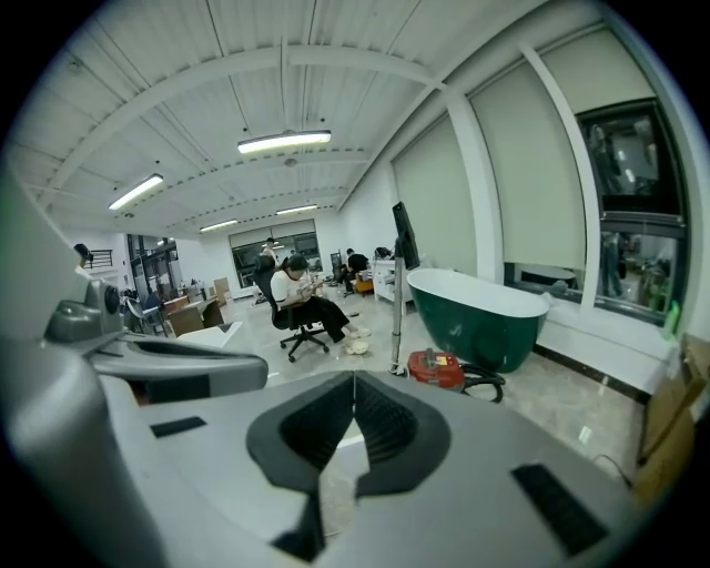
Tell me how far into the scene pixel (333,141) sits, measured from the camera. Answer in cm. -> Pixel (333,141) sits about 223.9 cm away.
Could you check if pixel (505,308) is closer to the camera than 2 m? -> yes
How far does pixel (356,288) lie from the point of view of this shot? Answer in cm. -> Pixel (356,288) sits about 367.6 cm away.
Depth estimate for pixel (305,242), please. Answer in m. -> Its depth is about 5.294 m.
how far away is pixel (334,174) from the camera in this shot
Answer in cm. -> Estimated at 350.5 cm.
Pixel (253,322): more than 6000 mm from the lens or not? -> no
